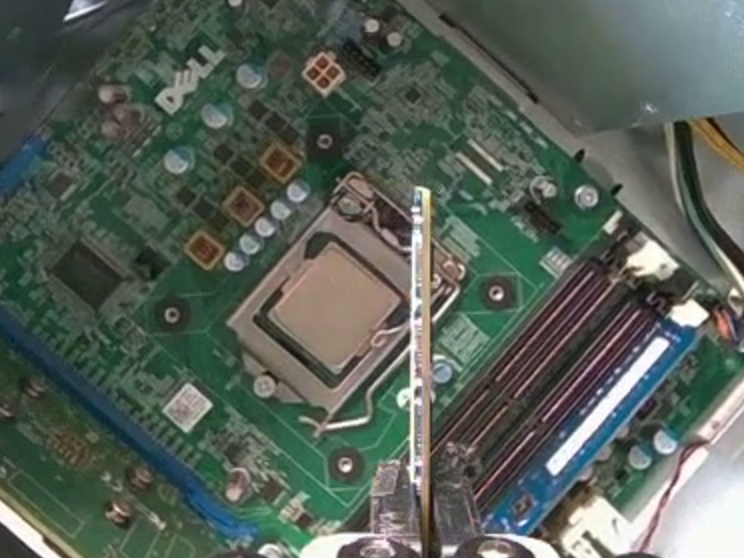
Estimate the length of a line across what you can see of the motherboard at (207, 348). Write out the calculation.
Actual size ≈ 18.2 cm
Edge pixels: (40, 532), (470, 61)
Size in the image = √((470 − 40)² + (532 − 61)²) = 638 px
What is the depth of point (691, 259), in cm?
27.1
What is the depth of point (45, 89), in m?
0.203
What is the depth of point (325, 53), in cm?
25.9
